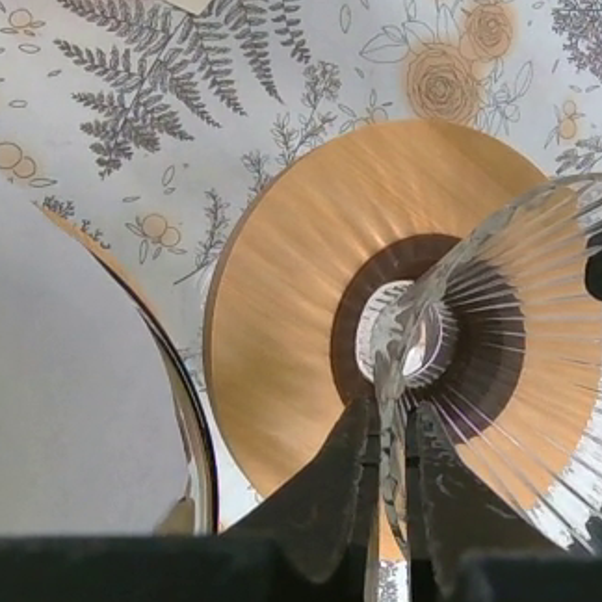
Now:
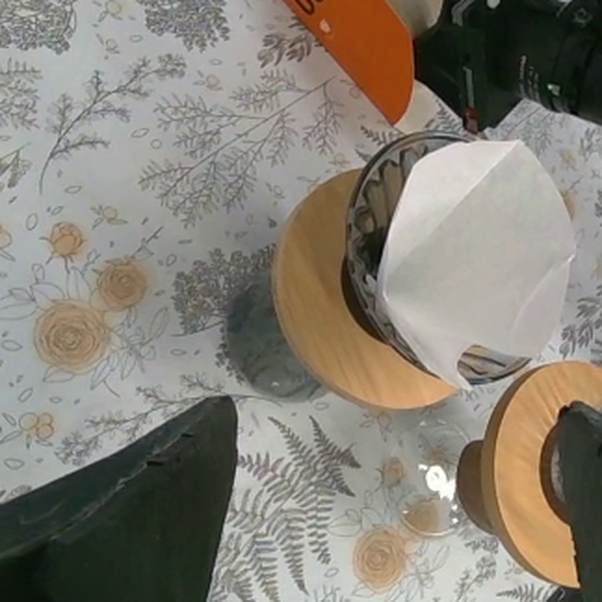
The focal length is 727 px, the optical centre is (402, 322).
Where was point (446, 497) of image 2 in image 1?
hidden
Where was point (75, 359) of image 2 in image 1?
out of view
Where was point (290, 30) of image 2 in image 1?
out of view
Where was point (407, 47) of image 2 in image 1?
out of view
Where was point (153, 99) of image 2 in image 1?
out of view
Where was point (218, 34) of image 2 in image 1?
out of view
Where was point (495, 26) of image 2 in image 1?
out of view
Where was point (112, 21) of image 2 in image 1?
out of view
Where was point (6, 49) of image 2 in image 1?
out of view
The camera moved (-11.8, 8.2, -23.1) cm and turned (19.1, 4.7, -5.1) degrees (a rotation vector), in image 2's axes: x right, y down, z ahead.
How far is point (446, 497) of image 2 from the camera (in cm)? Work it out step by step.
Match in image 1: hidden, so can't triangulate
Estimated depth ≈ 51.4 cm
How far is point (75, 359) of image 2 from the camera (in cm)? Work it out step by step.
Match in image 1: out of view, so can't triangulate
Estimated depth ≈ 40.4 cm
